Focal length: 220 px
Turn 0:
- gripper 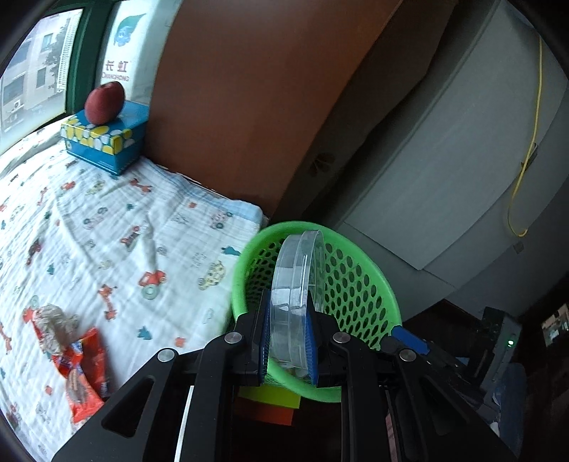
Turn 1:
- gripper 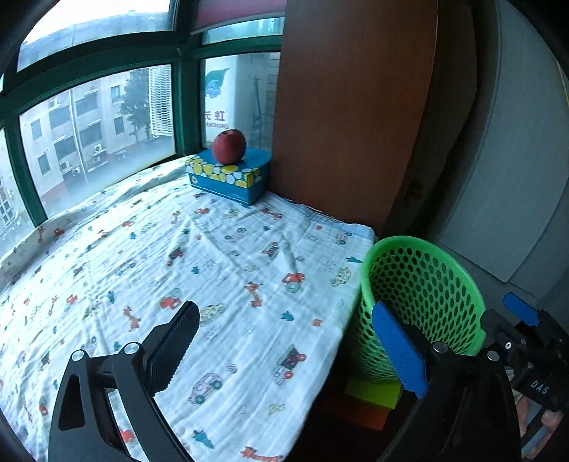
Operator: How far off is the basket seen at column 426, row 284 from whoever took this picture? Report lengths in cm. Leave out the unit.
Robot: 40.8
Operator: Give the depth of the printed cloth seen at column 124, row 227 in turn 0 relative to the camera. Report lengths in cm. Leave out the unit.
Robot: 26.6
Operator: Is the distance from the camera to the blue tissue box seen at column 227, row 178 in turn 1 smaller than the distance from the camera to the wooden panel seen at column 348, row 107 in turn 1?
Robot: No
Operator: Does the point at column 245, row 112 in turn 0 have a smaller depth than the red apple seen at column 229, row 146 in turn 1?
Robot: Yes
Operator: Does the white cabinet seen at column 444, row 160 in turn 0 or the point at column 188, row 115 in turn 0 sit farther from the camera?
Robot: white cabinet seen at column 444, row 160 in turn 0
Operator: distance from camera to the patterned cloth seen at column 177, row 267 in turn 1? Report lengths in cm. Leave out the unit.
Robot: 36.6
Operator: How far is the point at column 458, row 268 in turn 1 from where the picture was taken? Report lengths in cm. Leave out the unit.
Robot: 33.9
